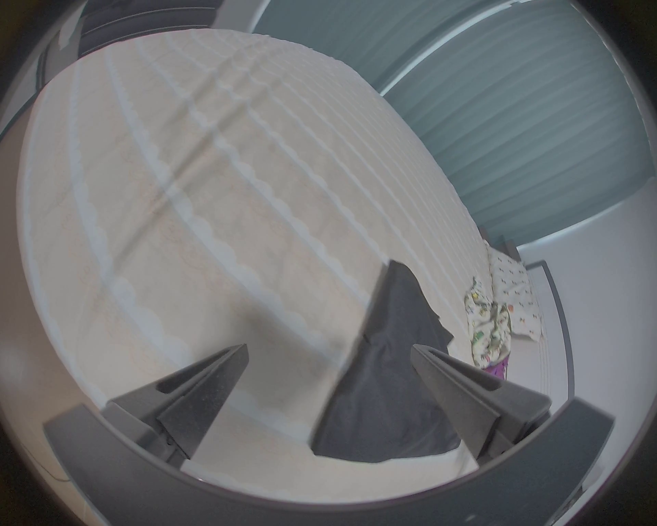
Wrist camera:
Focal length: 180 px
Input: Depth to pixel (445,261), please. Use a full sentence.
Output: The range from the camera to pixel (445,261) is 40.8 centimetres.
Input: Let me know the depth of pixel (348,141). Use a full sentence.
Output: The distance between the lens and pixel (348,141) is 30.8 centimetres.
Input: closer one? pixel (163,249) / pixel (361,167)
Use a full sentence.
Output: Looking at pixel (163,249) and pixel (361,167), the camera sits closer to pixel (163,249).
